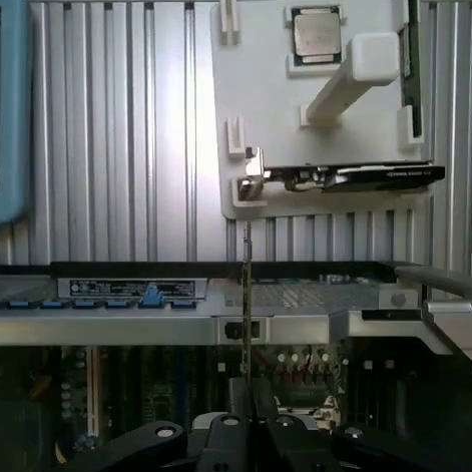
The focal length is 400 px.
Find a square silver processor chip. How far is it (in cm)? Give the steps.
Position in the image: (317, 26)
Opposite edges: (294, 36), (340, 34)
Apparent span = √((340 − 294)² + (36 − 34)²) = 46 px
True span ≈ 4.3 cm
Depth = focal length × true span ÷ apparent span = 400 × 4.3 ÷ 46 = 37.4 cm
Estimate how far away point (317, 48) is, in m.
0.365
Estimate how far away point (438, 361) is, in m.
0.309
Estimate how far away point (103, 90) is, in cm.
38.5
